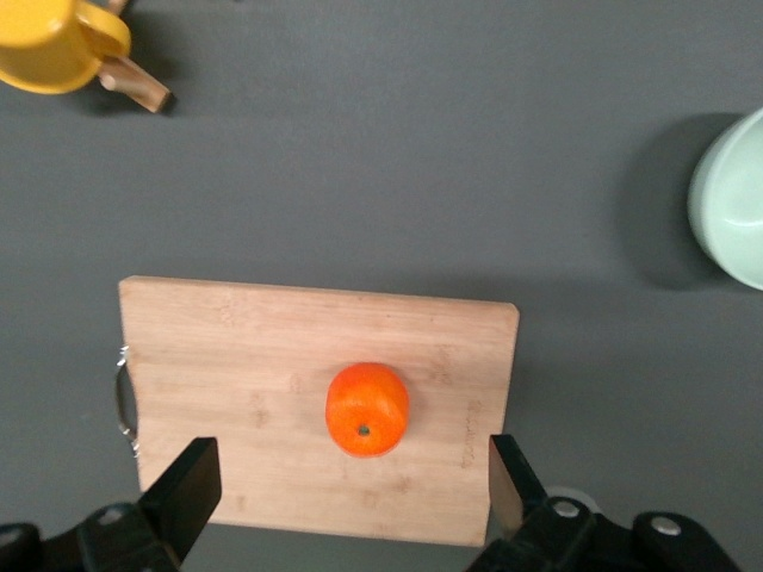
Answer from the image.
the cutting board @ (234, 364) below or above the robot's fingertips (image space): above
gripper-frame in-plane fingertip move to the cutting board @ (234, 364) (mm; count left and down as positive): [+121, +22]
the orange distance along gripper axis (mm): 177
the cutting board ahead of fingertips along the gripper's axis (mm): 234
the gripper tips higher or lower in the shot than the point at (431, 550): higher
